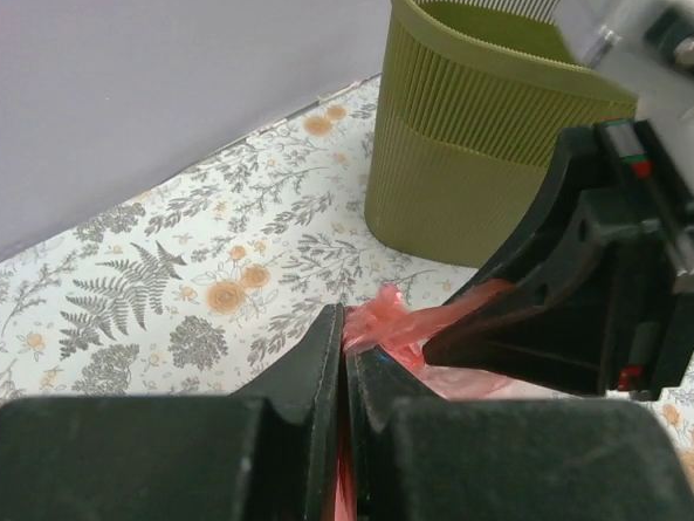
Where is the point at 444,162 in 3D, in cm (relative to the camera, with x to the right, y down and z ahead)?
(8.7, -8.8, 41.0)

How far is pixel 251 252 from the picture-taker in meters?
0.544

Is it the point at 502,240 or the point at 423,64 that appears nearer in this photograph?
the point at 423,64

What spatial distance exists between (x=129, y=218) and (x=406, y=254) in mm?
338

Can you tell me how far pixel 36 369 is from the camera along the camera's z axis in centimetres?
45.0

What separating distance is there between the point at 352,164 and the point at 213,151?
188 millimetres

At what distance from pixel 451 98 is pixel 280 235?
28.0cm

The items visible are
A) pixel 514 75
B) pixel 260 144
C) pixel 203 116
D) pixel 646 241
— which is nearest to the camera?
pixel 646 241

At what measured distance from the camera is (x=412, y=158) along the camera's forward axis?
423 mm

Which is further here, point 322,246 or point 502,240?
point 322,246

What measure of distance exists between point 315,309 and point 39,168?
324mm

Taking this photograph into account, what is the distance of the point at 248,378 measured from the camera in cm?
47.0

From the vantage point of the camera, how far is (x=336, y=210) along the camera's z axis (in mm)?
590

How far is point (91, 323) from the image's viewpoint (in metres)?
0.479

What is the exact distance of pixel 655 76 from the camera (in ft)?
0.375

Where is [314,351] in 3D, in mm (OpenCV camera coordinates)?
(-7, 21, 104)

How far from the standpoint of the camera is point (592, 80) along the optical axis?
0.303 metres

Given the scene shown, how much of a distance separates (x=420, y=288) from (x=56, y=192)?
425 millimetres

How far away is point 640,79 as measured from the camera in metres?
0.117

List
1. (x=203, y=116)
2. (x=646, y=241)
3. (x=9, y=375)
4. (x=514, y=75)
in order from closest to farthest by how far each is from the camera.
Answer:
1. (x=646, y=241)
2. (x=514, y=75)
3. (x=9, y=375)
4. (x=203, y=116)

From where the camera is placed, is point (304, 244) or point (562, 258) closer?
point (562, 258)

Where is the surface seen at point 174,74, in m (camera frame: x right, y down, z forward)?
(-0.192, -0.207, 0.510)

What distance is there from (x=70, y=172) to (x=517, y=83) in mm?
462
